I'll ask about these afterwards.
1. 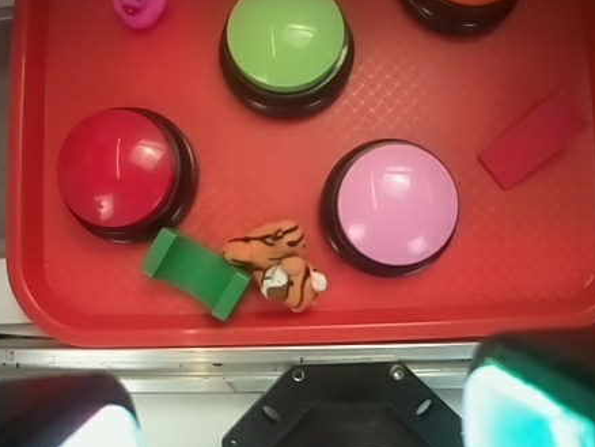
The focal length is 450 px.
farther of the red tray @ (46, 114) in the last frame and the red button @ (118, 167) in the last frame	red tray
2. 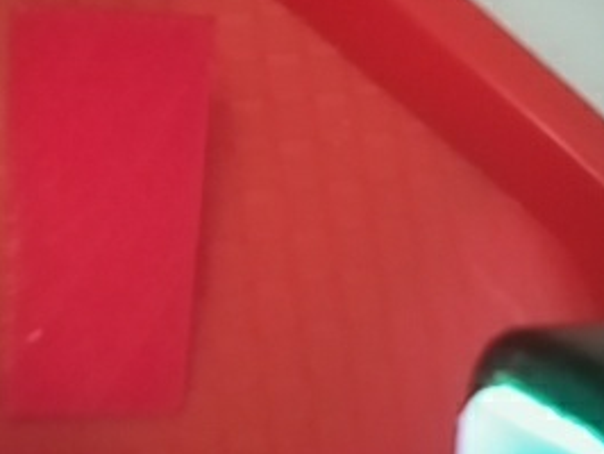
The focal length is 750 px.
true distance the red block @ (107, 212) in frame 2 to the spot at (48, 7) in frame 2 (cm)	4
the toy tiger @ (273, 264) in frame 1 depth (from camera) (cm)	27
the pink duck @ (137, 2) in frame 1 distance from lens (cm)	29
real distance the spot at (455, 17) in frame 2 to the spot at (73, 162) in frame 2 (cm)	7
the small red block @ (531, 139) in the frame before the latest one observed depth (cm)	29
